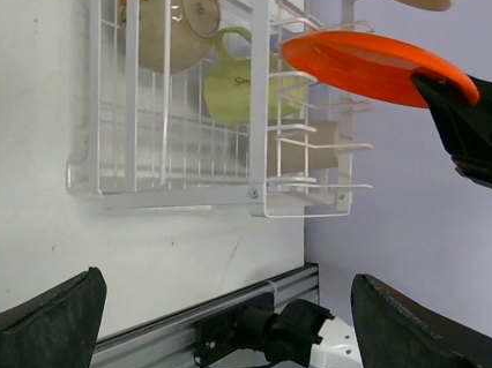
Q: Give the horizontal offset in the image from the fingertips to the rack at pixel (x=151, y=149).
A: Just about 11.4 centimetres left.
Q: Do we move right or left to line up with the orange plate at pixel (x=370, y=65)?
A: Right, that's it.
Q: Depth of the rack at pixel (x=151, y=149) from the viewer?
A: Somewhere near 56.1 centimetres.
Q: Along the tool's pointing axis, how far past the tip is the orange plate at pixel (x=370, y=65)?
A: About 23.5 centimetres along the axis.
